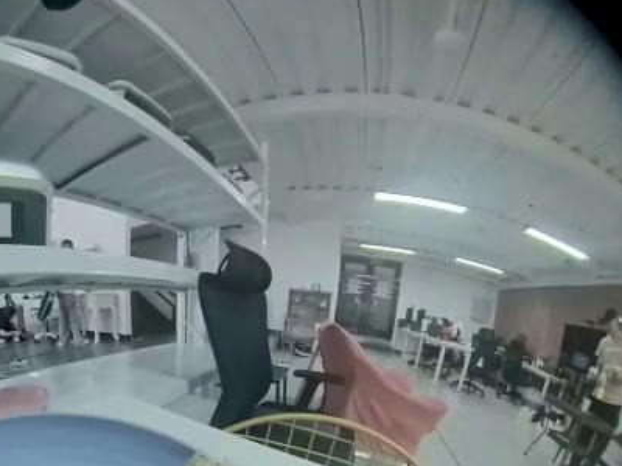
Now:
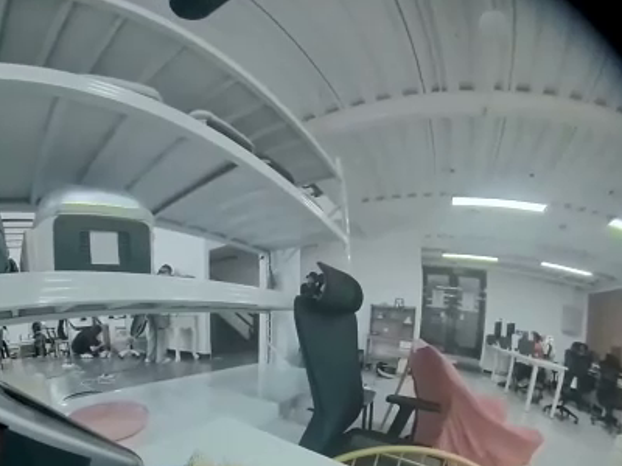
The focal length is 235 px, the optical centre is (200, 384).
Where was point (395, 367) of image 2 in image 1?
[310, 346]
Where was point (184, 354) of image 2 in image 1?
[103, 336]
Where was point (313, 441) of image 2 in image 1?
[222, 416]
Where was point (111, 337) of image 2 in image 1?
[25, 320]
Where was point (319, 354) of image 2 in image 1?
[225, 331]
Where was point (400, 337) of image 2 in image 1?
[316, 319]
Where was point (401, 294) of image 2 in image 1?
[319, 279]
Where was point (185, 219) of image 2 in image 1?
[97, 193]
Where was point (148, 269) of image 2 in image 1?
[44, 242]
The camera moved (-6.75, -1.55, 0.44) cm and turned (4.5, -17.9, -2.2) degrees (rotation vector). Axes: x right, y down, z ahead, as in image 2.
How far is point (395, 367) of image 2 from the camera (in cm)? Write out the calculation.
In image 1: (310, 346)
Lens distortion: too large to triangulate
Depth by eye ~ 361.6 cm
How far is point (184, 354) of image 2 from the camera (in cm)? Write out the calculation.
In image 1: (103, 336)
Lens distortion: small
With the camera's turn undone = (103, 336) rotated by (-4.5, 17.9, 2.2) degrees = (183, 356)
Shift in y = 356 - 354 = 2 px, too small to triangulate
Depth by eye ~ 381.7 cm
